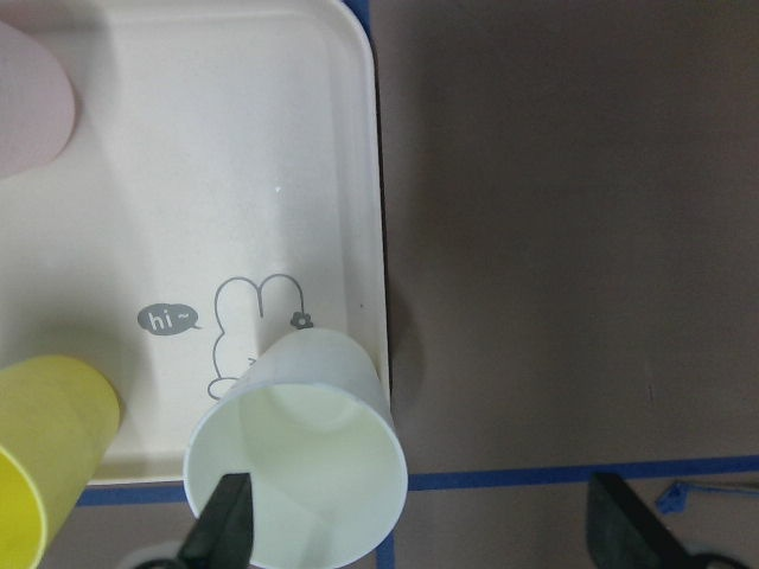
<question>When listing objects in order starting from the image's left edge, does the IKEA cup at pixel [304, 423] come before or after the gripper?</question>
<answer>before</answer>
<question>Measuring sideways from the tray at pixel [202, 224], which edge of the frame, right or left, could a ruler reach only in the longest distance?</question>
<answer>right</answer>
<question>A gripper heading camera-left to come level with the IKEA cup halts here. Which error is this, stopped short or overshot?</question>
<answer>stopped short</answer>
